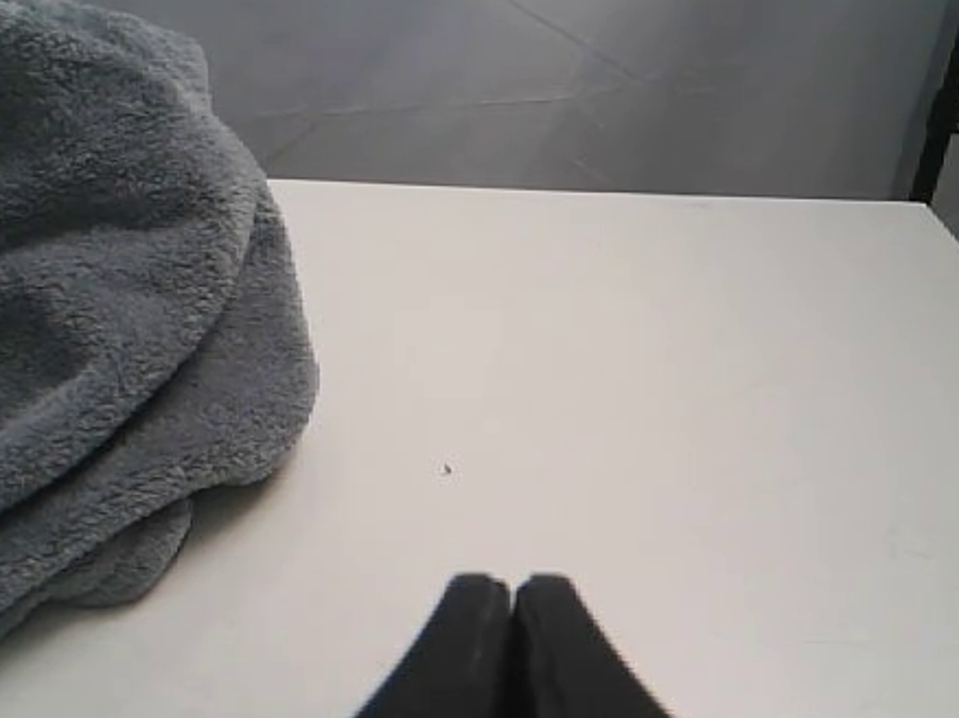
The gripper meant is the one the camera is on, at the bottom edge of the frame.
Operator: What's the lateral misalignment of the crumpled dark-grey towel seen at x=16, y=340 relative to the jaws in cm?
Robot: left: 15.0
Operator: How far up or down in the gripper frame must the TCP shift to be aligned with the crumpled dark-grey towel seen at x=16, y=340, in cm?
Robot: down: 2.6
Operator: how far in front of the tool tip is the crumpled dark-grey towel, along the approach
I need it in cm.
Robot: 22.9
